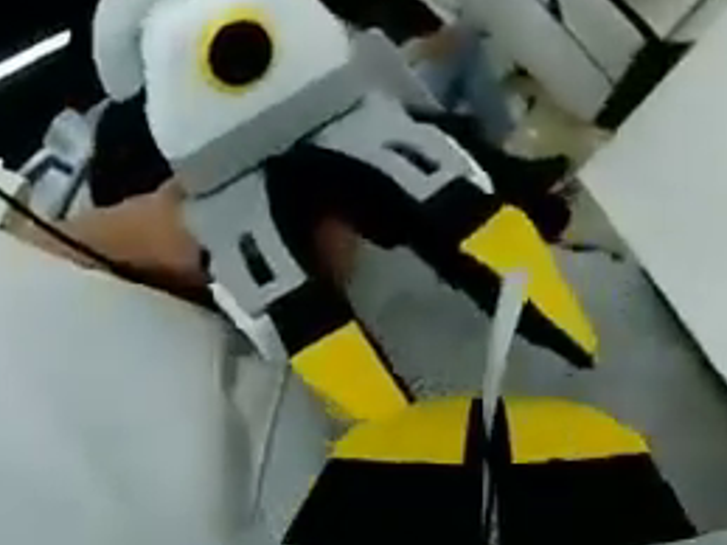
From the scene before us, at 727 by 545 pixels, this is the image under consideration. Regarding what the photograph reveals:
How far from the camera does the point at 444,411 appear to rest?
112 millimetres

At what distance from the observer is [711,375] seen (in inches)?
10.46

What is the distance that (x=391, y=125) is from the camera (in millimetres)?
208

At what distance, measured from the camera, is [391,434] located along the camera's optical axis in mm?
103

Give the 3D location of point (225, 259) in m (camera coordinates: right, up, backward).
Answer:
(-0.045, 0.003, -0.192)

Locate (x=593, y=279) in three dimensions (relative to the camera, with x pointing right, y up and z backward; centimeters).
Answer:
(13.7, -0.7, -34.0)

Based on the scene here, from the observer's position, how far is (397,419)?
0.355ft

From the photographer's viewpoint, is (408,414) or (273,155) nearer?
(408,414)

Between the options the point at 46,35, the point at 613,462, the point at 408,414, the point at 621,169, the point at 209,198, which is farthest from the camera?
the point at 46,35

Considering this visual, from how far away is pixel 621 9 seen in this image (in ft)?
4.50

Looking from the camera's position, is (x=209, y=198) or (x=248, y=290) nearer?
(x=248, y=290)

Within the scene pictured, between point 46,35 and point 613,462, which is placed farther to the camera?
point 46,35

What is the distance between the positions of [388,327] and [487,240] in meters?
0.14

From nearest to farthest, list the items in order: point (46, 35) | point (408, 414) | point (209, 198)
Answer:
point (408, 414) < point (209, 198) < point (46, 35)

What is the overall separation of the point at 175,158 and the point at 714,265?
271 mm

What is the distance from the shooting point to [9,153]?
4.57m

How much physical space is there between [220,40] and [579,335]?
0.14 meters

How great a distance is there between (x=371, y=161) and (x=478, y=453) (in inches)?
4.92

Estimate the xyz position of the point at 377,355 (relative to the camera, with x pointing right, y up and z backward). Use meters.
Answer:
(0.003, -0.022, -0.157)

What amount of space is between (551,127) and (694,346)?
1.96 meters

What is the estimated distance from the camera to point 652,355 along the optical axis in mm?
292

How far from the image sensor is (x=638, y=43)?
1512 mm

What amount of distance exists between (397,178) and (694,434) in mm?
194
